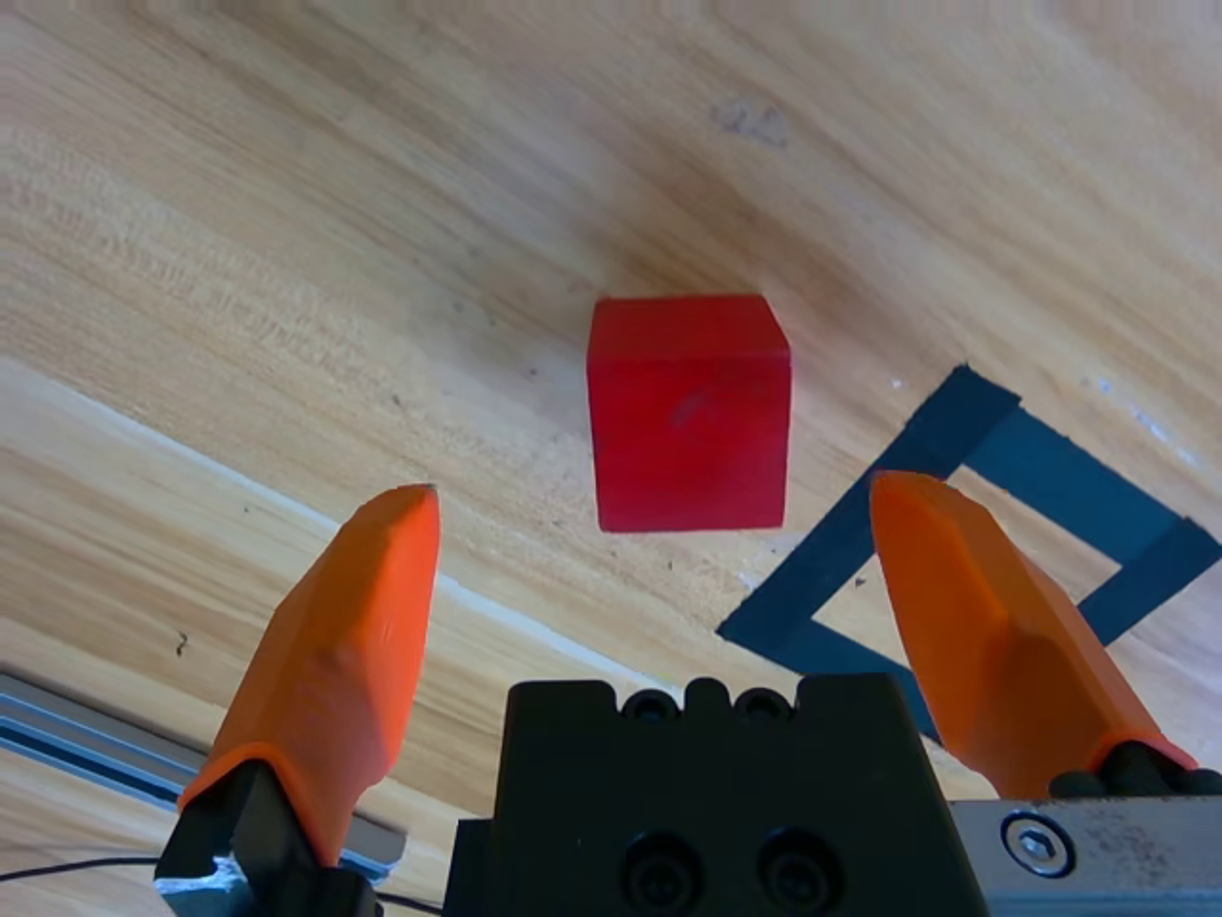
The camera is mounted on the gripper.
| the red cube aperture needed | 38 millimeters |
